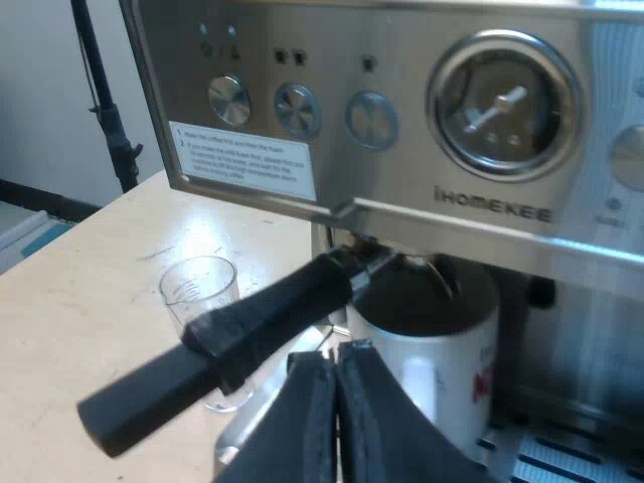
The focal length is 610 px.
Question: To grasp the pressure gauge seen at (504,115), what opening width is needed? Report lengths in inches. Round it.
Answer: 2 inches

